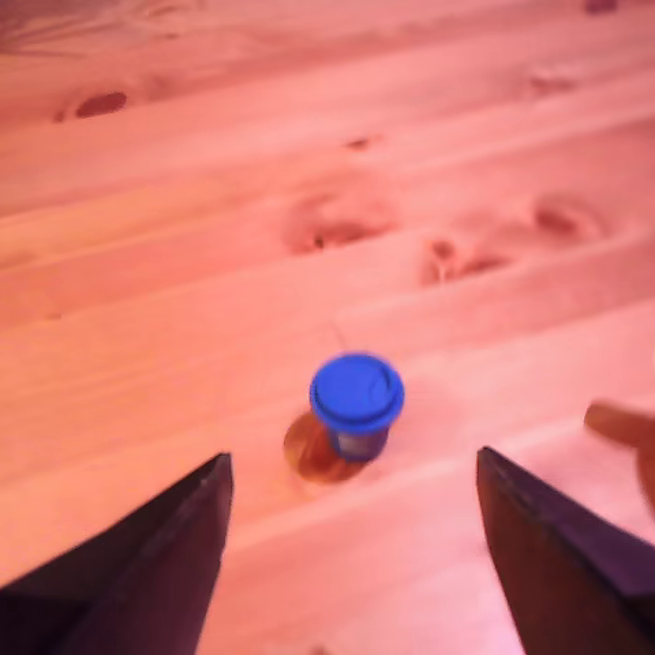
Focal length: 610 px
How wide is the cup near (358, 392) where the fingers would close on it? Tell me briefly.
Close to 3.4 cm.
how far away is the cup near (358, 392) from the camera in this shot
Tell me briefly.
Roughly 23.6 cm from the viewpoint.
